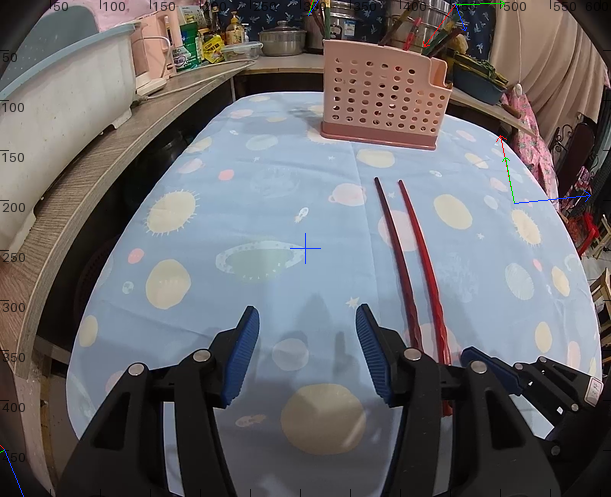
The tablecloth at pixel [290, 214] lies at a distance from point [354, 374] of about 15.1 cm.
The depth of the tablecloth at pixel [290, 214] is 22.3 cm.
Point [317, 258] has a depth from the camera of 19.4 cm.
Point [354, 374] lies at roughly 14.0 cm from the camera.
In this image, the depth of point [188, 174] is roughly 26.6 cm.
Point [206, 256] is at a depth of 19.5 cm.
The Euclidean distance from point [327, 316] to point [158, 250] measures 17.1 cm.
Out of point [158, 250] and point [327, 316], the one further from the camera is point [158, 250].
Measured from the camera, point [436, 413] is 4.6 cm away.
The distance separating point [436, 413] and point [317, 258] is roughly 15.5 cm.
